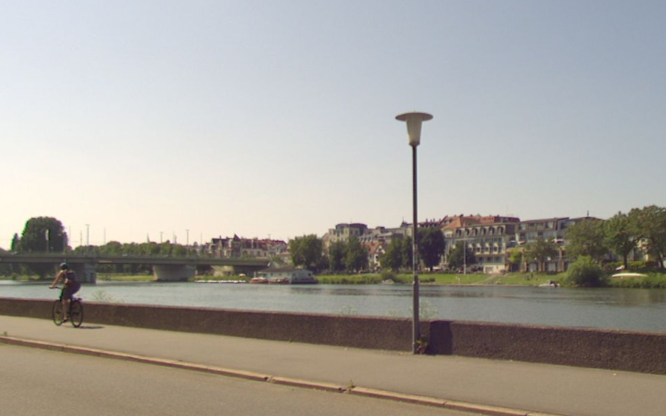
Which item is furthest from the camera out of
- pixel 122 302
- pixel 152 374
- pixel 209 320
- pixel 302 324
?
pixel 122 302

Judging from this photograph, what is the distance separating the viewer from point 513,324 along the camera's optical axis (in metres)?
10.6

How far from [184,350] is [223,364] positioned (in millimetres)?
2460

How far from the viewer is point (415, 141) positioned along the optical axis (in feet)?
39.2

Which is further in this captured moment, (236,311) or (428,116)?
(236,311)

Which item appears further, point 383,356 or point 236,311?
point 236,311

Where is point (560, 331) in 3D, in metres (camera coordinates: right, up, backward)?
(3.28, -1.72, -9.95)

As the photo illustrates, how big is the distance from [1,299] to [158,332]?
11117 millimetres

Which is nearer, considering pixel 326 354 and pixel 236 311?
pixel 326 354

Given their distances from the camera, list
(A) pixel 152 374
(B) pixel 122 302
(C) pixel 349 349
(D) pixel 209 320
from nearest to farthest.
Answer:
(A) pixel 152 374 → (C) pixel 349 349 → (D) pixel 209 320 → (B) pixel 122 302

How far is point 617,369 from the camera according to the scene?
928cm

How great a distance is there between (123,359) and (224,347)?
1.85 meters

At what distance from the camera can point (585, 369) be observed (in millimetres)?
9562

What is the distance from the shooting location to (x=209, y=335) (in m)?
16.2

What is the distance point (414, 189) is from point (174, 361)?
16.2 feet

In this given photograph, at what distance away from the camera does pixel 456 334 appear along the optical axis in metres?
11.3

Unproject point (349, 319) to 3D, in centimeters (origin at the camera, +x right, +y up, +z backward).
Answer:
(31, -199, -1306)

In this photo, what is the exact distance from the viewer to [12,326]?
68.8 ft

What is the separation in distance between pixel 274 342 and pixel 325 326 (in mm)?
1432

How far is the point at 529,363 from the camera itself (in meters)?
10.1

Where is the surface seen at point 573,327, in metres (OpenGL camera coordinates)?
(3.45, -1.65, -9.89)

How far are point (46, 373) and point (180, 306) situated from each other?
8469 millimetres

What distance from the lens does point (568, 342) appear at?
986 cm
